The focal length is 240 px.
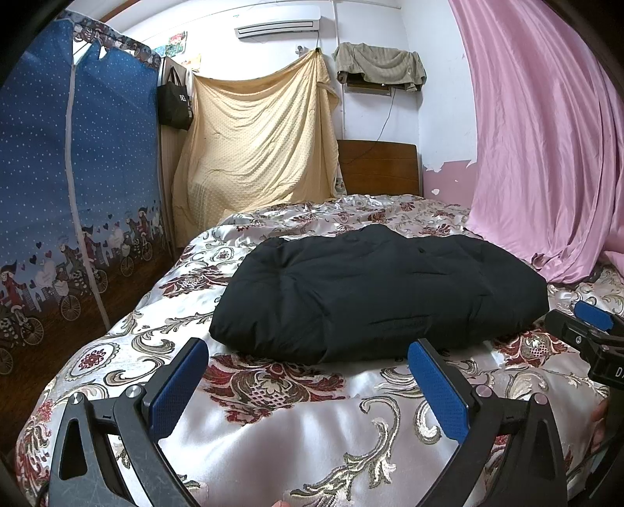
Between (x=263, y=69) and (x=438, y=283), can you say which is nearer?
(x=438, y=283)

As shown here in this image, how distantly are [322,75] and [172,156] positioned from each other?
4.408 ft

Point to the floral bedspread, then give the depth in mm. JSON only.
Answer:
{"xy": [296, 441], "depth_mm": 127}

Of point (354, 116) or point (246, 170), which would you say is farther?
point (354, 116)

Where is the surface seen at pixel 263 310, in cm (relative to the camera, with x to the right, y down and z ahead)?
(-5.2, 4.6, 27.6)

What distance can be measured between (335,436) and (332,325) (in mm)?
143

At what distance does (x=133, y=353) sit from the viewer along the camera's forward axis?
204mm

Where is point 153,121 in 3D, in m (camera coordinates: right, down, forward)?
(-0.885, -0.856, 0.963)

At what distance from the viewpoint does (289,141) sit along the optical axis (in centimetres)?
149.3

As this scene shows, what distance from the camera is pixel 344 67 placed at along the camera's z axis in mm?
1395

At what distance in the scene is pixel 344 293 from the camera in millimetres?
290

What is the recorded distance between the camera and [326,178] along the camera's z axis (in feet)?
5.908

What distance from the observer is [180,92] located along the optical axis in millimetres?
1080

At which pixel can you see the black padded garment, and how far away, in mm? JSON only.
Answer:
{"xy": [374, 296], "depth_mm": 276}

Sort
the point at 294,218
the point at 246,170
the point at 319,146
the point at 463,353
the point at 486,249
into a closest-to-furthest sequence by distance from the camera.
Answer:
1. the point at 463,353
2. the point at 486,249
3. the point at 294,218
4. the point at 246,170
5. the point at 319,146

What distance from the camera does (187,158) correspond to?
52.25 inches

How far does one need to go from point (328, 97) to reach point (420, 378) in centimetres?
213.3

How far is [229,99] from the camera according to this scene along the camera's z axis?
57.32 inches

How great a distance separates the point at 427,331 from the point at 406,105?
221.4 cm
